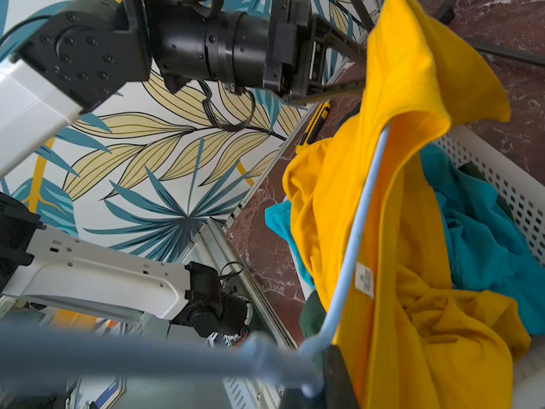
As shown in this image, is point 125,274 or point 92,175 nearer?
point 125,274

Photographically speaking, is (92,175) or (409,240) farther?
(92,175)

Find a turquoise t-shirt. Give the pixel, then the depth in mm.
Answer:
(487,241), 264 mm

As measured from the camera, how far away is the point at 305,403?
7.2 centimetres

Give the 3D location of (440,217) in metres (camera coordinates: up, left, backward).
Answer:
(-0.012, -0.176, -0.290)

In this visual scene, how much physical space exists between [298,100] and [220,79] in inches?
2.80

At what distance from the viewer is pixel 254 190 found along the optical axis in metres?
0.787

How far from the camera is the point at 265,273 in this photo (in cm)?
60.2

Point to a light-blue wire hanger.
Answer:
(358, 227)

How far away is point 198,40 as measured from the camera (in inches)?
9.97

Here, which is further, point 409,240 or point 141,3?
point 409,240

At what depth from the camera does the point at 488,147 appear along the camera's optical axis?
28.8cm

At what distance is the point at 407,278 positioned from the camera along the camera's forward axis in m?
0.274

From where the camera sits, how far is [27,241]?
361mm

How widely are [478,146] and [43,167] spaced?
0.735m

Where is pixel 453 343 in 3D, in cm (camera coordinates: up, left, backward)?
(-10.4, -14.6, -22.6)

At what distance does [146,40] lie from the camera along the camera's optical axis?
0.250 meters

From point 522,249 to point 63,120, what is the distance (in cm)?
43.4

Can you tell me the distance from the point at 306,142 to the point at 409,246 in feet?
1.351
